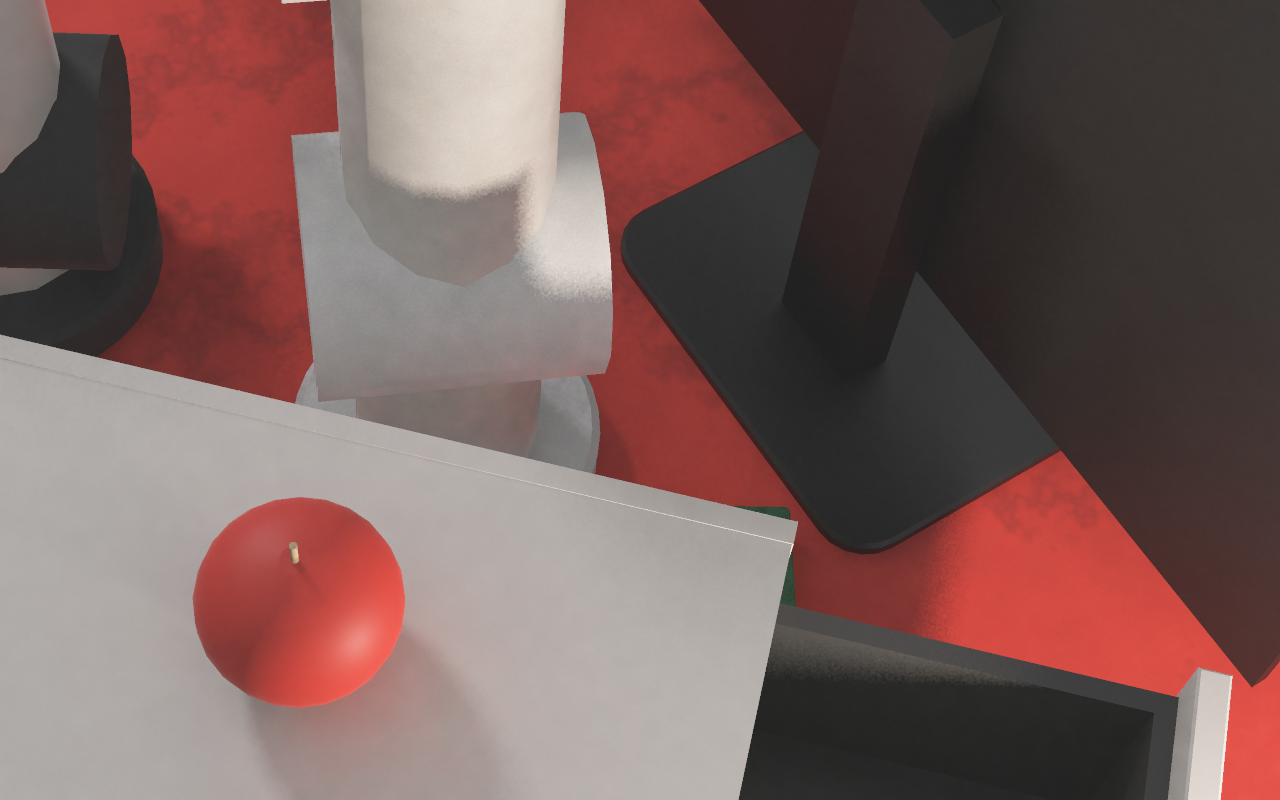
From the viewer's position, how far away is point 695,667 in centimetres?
75.2

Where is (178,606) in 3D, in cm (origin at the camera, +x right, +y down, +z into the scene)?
(-15.1, 6.8, 74.8)

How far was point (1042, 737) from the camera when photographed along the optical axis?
2.731 ft

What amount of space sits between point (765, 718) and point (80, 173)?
0.390m

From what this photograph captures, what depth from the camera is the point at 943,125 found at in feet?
3.113

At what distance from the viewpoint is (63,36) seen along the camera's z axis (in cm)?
103.0

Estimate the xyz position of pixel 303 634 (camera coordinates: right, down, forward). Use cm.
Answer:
(-10.2, 7.1, 68.8)

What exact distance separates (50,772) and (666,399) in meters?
0.467

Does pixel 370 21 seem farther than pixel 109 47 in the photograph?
No

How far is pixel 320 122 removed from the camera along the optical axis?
1.189m

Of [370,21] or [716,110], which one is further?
[716,110]

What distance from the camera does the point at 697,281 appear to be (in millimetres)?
1147

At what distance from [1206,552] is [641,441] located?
287 mm

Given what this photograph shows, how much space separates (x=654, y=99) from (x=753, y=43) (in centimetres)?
12.2

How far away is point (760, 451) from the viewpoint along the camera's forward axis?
111.0 cm

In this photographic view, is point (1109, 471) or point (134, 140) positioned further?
point (134, 140)

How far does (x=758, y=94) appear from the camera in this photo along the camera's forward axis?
48.06 inches
